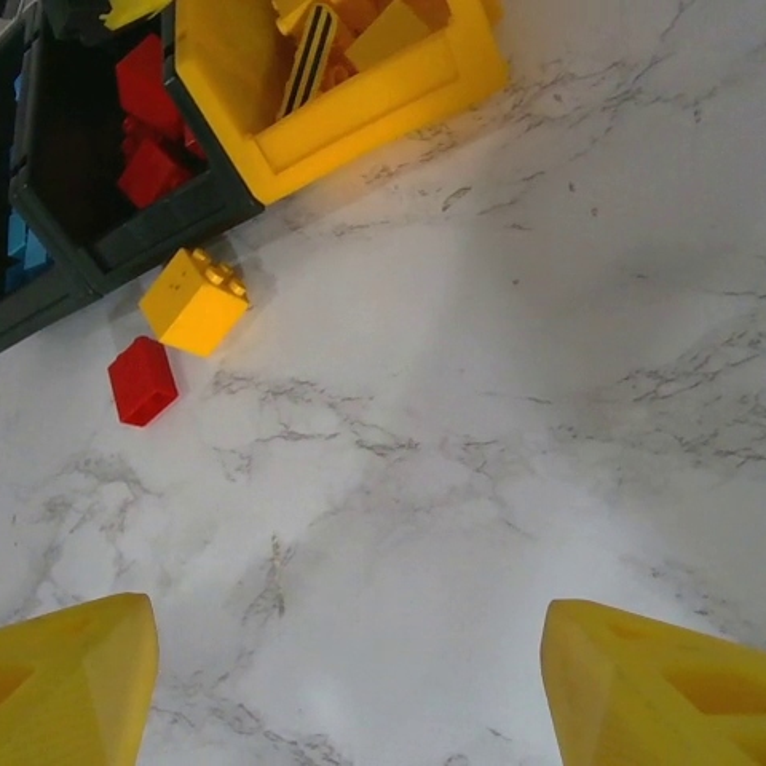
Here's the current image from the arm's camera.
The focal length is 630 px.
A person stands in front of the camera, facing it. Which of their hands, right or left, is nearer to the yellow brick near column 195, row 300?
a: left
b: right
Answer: b
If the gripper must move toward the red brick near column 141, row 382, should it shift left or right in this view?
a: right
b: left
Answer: b
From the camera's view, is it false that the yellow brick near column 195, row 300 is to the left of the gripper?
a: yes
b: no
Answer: b
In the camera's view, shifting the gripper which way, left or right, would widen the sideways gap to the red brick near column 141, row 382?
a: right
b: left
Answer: a
